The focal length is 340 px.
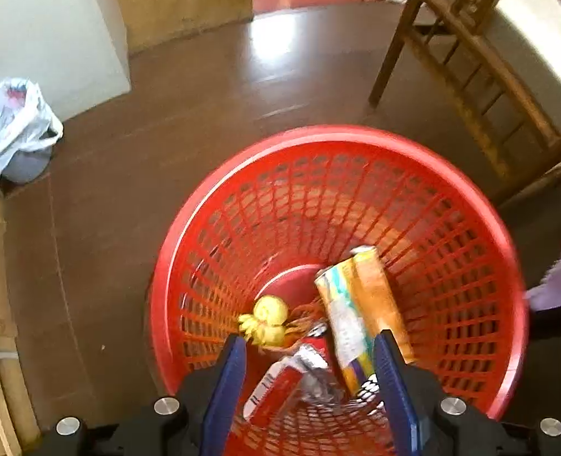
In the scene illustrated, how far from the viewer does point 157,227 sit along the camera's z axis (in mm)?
758

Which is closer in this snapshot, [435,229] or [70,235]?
[435,229]

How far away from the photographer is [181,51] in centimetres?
104.7

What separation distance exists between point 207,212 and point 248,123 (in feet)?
2.514

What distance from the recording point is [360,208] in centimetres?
25.8

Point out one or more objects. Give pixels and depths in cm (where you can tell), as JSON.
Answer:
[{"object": "white plastic bag", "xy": [13, 133]}, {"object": "white cushion", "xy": [532, 44], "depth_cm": 40.0}, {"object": "orange drink carton", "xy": [366, 309], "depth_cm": 26.3}, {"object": "red plastic mesh basket", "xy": [254, 210]}]

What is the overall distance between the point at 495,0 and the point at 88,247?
99.3cm

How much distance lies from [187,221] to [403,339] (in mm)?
189

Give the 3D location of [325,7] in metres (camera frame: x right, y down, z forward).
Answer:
(0.166, -0.935, 1.221)

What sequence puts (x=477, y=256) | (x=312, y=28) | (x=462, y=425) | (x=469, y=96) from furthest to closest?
(x=312, y=28) > (x=469, y=96) > (x=477, y=256) > (x=462, y=425)

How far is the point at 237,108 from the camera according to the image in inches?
36.28

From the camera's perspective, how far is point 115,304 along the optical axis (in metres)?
0.686

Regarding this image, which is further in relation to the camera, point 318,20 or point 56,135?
point 318,20

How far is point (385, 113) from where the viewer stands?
3.064 feet

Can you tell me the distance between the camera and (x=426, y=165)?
196 millimetres

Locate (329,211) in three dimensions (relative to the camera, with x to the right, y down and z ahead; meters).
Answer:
(0.038, -0.013, 0.265)

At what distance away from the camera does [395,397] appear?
0.081m

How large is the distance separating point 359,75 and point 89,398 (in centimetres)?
116.9
